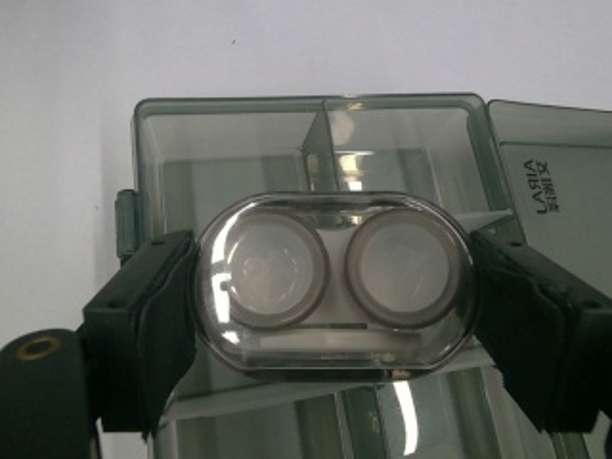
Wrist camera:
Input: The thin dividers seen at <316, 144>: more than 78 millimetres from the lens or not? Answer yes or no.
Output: yes
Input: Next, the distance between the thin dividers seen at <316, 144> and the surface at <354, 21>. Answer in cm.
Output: The distance is about 9.5 centimetres.
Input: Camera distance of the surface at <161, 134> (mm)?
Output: Approximately 153 millimetres.
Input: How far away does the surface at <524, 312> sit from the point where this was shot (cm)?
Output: Depth: 7.2 centimetres.
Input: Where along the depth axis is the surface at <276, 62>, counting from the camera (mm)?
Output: The depth is 197 millimetres.
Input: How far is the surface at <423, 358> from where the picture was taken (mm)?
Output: Its depth is about 75 millimetres.
